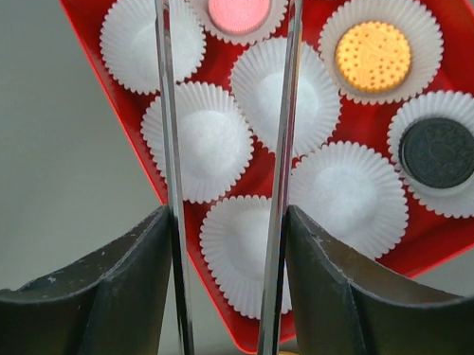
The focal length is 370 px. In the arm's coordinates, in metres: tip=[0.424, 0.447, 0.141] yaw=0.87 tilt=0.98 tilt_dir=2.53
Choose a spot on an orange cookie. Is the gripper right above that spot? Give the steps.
Orange cookie: at (373, 50)
Going straight down, the gripper lands at: (247, 209)
Error right in the picture ≈ 0.082 m
Error up in the picture ≈ 0.104 m
Picture right, in the arm's axes = (cos(yaw), sin(yaw)) = (cos(0.87), sin(0.87)) = (0.645, 0.764)
Picture up, in the arm's axes = (-sin(yaw), cos(yaw)) = (-0.764, 0.645)
Move = error right × picture right + error up × picture up = 0.082 × (0.645, 0.764) + 0.104 × (-0.764, 0.645) = (-0.027, 0.130) m
Goal = tip + move = (0.424, 0.447) + (-0.027, 0.130) = (0.397, 0.577) m
Length of the move = √((-0.027)² + 0.130²) = 0.133 m
Lined up (within 0.02 m)? 0.133 ≥ 0.02, so no
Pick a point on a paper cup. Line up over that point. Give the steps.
Paper cup: at (129, 51)
Going straight down, the gripper lands at: (247, 209)
Error right in the picture ≈ -0.082 m
Error up in the picture ≈ 0.106 m
Picture right, in the arm's axes = (cos(yaw), sin(yaw)) = (cos(0.87), sin(0.87)) = (0.645, 0.764)
Picture up, in the arm's axes = (-sin(yaw), cos(yaw)) = (-0.764, 0.645)
Move = error right × picture right + error up × picture up = -0.082 × (0.645, 0.764) + 0.106 × (-0.764, 0.645) = (-0.134, 0.006) m
Goal = tip + move = (0.424, 0.447) + (-0.134, 0.006) = (0.290, 0.453) m
Length of the move = √((-0.134)² + 0.006²) = 0.134 m
Lined up to begin with (within 0.02 m)? 0.134 ≥ 0.02, so no
